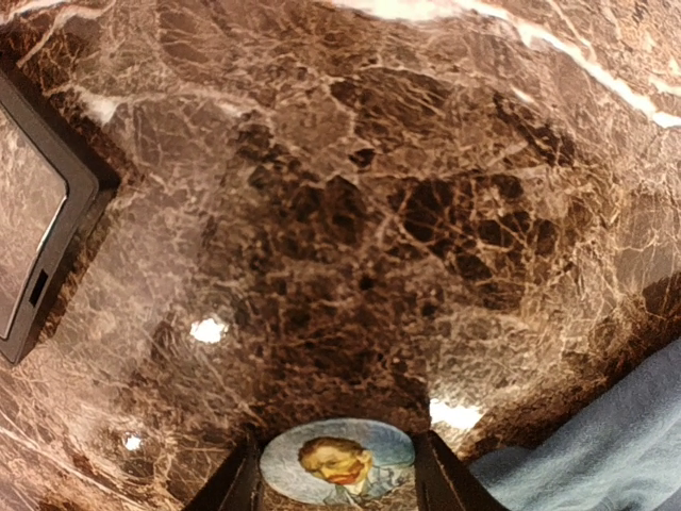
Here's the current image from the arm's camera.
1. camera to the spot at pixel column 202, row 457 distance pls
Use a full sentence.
In camera coordinates, the spot at pixel column 202, row 457 has a depth of 3.8 inches.
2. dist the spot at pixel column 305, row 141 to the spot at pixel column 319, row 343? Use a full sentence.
The Euclidean distance from the spot at pixel column 305, row 141 to the spot at pixel column 319, row 343 measures 1.8 inches.
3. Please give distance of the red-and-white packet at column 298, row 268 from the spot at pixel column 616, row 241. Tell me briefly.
The camera can't see the red-and-white packet from here.
